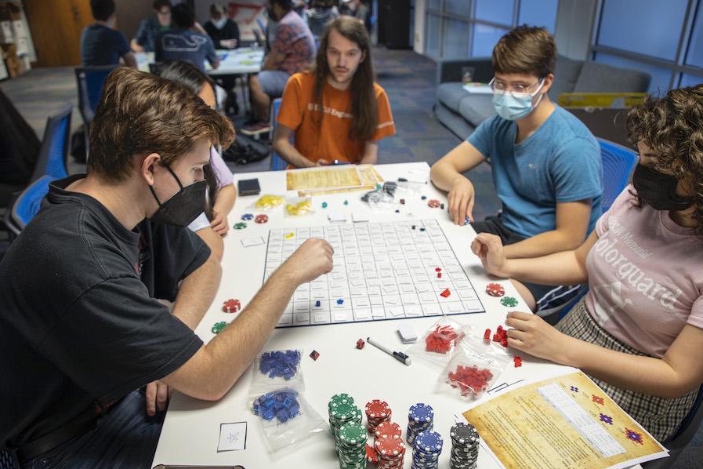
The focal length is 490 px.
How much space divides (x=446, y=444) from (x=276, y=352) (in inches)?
17.1

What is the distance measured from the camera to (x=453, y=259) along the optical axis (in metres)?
1.52

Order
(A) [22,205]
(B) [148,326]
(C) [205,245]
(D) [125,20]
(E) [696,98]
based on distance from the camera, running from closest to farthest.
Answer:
(B) [148,326] < (E) [696,98] < (C) [205,245] < (A) [22,205] < (D) [125,20]

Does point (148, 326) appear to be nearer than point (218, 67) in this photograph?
Yes

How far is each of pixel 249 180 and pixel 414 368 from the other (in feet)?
4.37

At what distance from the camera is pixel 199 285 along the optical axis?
134 cm

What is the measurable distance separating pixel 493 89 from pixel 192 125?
3.97ft

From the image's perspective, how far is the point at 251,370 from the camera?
43.6 inches

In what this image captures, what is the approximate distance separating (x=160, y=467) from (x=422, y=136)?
4.87 m

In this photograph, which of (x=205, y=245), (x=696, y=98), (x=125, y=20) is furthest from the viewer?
(x=125, y=20)

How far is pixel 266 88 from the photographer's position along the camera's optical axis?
15.9 feet

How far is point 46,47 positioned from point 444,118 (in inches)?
352

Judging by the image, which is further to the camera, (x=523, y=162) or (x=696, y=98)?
(x=523, y=162)

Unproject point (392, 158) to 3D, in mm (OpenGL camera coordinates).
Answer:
(388, 722, -4664)

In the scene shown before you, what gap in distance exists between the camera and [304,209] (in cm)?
189

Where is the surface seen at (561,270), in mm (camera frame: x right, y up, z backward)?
(651, -111, -1515)

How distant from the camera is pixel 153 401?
1.13 meters

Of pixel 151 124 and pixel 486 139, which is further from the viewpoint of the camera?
pixel 486 139

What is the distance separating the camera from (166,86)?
3.55 ft

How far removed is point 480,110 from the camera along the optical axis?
15.0 feet

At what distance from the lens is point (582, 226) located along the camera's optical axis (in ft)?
5.64

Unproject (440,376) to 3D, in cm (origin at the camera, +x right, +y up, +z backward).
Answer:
(20, -31, -108)

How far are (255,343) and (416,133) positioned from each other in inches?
184
